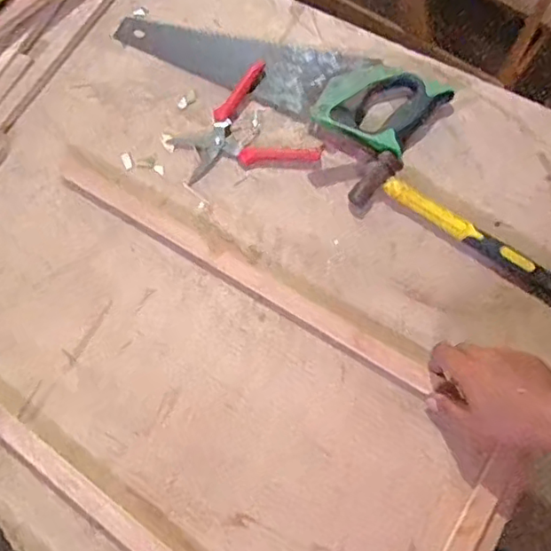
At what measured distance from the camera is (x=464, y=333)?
2.165ft

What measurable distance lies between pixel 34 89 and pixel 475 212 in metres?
0.573

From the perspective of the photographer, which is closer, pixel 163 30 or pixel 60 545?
pixel 60 545

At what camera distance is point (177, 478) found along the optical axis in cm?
60.8

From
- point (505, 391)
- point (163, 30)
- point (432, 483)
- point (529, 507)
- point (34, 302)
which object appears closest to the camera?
point (505, 391)

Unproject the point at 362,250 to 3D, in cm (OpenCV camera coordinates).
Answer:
(10.1, -2.9, 68.7)

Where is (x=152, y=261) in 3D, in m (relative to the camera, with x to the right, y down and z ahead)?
(-0.144, -0.017, 0.694)

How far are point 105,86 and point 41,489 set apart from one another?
48.6 centimetres

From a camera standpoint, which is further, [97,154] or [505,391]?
[97,154]

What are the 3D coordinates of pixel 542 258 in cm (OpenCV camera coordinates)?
(30.7, -1.9, 68.1)

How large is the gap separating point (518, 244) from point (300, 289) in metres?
0.258

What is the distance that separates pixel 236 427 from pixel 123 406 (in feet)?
0.401

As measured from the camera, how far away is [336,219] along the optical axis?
703mm

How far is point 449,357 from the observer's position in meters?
0.583

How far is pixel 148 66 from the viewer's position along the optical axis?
0.785 metres

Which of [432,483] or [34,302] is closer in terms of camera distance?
[432,483]

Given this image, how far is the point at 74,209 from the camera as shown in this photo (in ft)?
2.359

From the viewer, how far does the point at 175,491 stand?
0.604 metres

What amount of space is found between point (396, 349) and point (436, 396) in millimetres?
65

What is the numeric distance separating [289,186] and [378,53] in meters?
0.216

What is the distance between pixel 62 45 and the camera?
2.619 feet

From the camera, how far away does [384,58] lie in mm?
757

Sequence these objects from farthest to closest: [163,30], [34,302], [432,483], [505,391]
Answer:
[163,30], [34,302], [432,483], [505,391]
